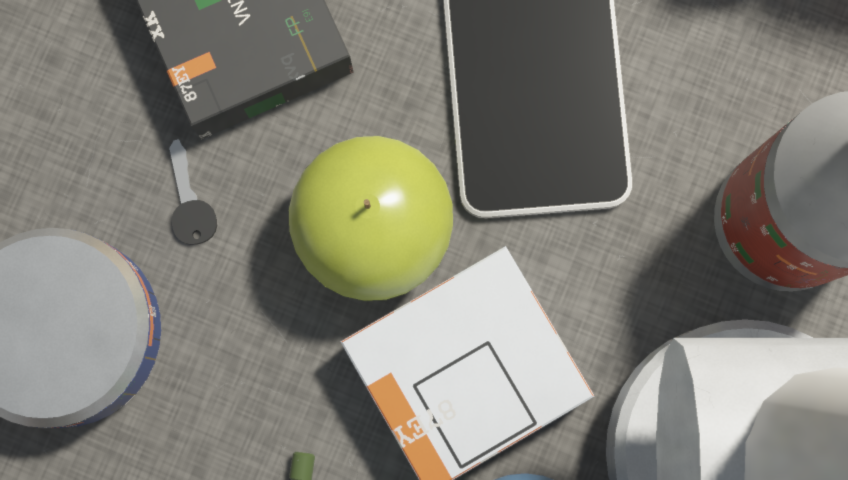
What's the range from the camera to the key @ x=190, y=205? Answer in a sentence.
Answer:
From the viewpoint of this photo, the key @ x=190, y=205 is 60.1 centimetres away.
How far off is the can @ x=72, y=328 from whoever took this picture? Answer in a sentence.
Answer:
The distance between the lens and the can @ x=72, y=328 is 56.2 centimetres.
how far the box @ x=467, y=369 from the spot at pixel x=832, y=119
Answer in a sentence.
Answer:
The 3D distance between the box @ x=467, y=369 and the spot at pixel x=832, y=119 comes to 18.2 centimetres.
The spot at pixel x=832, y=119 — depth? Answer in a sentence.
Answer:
Measured from the camera, the spot at pixel x=832, y=119 is 48.5 centimetres away.
